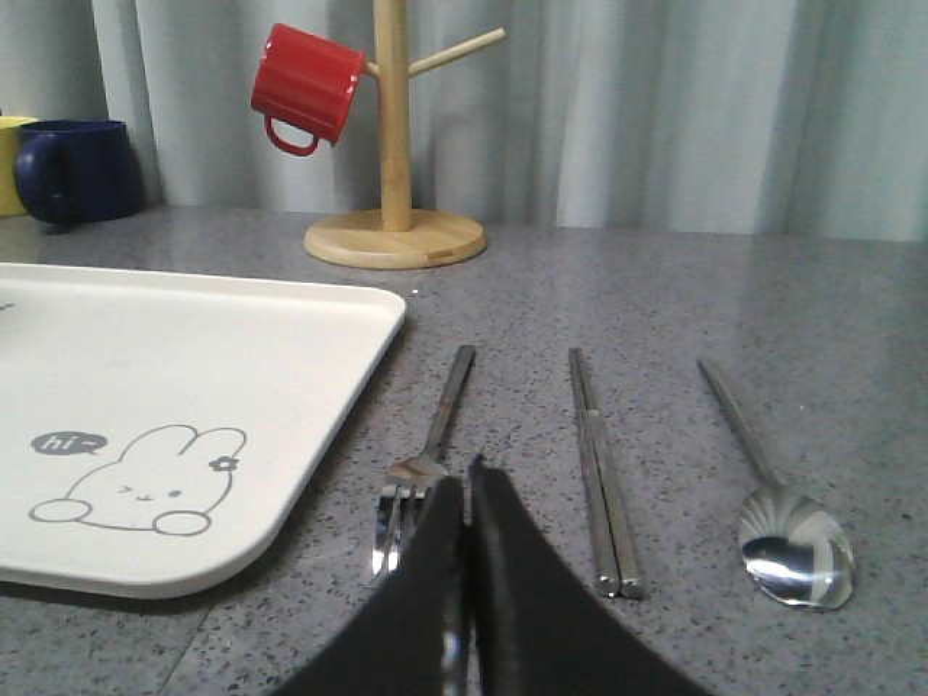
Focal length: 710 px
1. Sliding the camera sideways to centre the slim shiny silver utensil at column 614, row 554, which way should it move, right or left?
right
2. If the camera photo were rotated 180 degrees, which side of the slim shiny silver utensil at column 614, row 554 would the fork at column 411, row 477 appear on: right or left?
right
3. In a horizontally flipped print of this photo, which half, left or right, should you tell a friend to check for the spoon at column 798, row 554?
left
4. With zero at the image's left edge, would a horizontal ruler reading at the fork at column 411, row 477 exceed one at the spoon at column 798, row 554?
no
